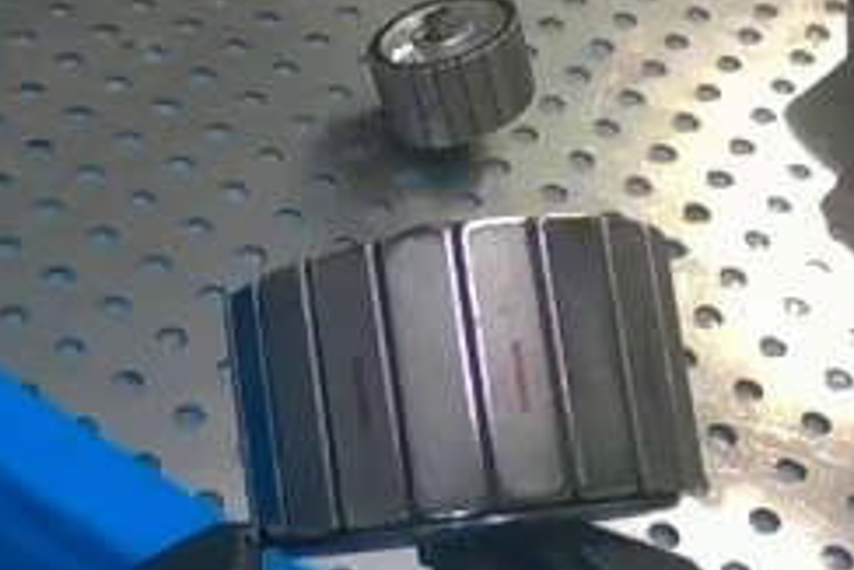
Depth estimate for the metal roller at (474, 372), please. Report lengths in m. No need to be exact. About 0.09 m
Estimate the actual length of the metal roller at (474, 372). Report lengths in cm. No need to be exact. About 3 cm
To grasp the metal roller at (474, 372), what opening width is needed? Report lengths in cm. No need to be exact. About 2 cm
